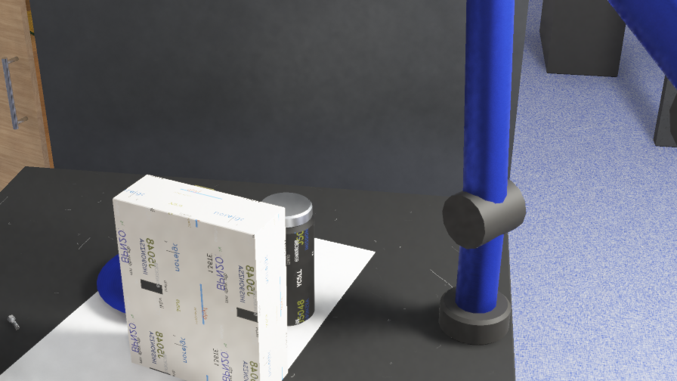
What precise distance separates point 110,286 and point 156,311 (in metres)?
0.189

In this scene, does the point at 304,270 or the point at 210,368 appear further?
the point at 304,270

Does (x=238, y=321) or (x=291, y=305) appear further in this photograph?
(x=291, y=305)

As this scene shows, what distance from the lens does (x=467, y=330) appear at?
3.538 feet

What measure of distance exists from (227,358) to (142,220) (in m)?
0.170

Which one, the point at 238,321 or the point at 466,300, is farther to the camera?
the point at 466,300

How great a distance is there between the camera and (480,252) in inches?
41.21

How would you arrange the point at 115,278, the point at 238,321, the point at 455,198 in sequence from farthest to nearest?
1. the point at 115,278
2. the point at 455,198
3. the point at 238,321

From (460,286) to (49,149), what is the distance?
4.731ft

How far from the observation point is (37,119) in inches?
72.05

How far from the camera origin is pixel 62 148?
1.603 meters

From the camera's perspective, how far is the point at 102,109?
1558 millimetres

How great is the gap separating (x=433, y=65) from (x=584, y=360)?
2.990 ft

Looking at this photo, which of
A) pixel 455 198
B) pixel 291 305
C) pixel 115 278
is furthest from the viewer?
pixel 115 278

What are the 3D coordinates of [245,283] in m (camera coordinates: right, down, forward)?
(-0.092, 0.091, 0.927)

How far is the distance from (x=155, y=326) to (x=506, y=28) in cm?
48.3

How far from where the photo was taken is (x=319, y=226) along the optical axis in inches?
52.26

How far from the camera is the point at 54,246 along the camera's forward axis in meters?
1.274

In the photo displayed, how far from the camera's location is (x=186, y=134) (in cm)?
155.9

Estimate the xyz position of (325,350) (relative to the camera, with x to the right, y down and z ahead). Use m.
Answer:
(-0.015, 0.183, 1.079)

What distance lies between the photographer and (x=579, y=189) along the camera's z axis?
9.038 ft

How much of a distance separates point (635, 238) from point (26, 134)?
5.147 ft

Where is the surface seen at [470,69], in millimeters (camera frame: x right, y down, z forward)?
(135, -125, 967)
